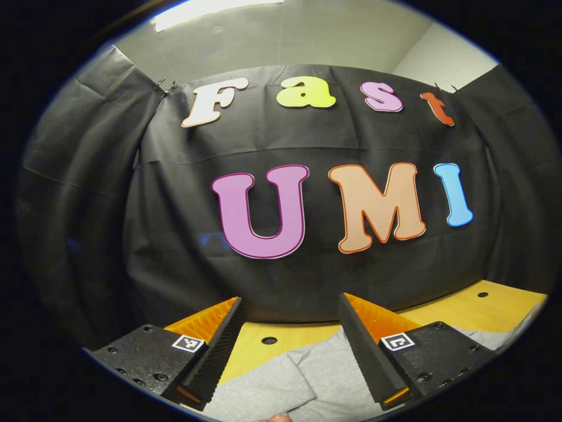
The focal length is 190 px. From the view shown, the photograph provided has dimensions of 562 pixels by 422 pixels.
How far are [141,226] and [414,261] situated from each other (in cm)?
101.3

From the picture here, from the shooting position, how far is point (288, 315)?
572mm

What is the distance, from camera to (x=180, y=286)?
0.57 meters

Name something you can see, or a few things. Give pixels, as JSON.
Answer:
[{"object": "table", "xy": [479, 310]}]

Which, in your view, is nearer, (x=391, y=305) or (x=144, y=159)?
(x=391, y=305)

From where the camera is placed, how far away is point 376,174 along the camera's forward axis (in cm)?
57.2

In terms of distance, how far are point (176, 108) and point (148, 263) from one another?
0.83 metres

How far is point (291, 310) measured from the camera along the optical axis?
1.868 feet

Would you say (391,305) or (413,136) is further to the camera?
(413,136)

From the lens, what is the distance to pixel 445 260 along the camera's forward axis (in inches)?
18.08

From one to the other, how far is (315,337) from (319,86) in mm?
1119

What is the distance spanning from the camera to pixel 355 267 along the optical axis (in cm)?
55.5

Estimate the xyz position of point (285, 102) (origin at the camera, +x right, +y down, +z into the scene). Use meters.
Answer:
(0.011, -0.510, 0.656)

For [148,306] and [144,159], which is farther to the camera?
[144,159]

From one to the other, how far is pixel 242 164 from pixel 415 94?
99.5cm

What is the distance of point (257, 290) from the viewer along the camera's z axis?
1.907ft

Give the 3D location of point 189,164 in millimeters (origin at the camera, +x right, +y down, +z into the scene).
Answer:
(-357, -204, 647)

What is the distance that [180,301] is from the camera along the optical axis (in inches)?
22.04
